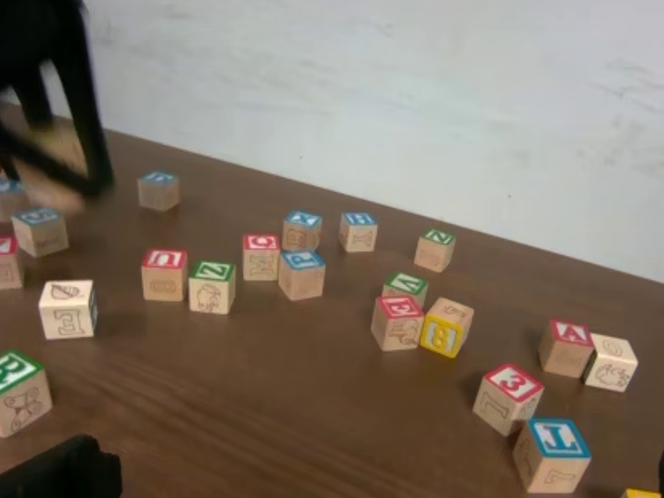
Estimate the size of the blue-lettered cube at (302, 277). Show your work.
True size ~ 4.1 cm
Opposite edges: (302, 250), (302, 298)
Size in pixels = 298 - 250 = 48 px
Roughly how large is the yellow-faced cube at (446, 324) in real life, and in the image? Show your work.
True size ~ 4.2 cm
Opposite edges: (436, 352), (456, 302)
Size in pixels = sqrt((456 - 436)**2 + (352 - 302)**2) = 54 px
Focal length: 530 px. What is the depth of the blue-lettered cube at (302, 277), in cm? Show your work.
Distance from the camera = focal length * true size / size in pixels = 530 * 4.1 / 48 = 45.3 cm
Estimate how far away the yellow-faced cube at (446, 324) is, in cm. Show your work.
Distance from the camera = focal length * true size / size in pixels = 530 * 4.2 / 54 = 41.2 cm
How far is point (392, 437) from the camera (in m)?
0.328
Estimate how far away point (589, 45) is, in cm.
51.3
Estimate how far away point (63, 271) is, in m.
0.434
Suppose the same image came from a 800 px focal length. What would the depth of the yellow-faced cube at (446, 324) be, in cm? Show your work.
Distance from the camera = focal length * true size / size in pixels = 800 * 4.2 / 54 = 62.2 cm
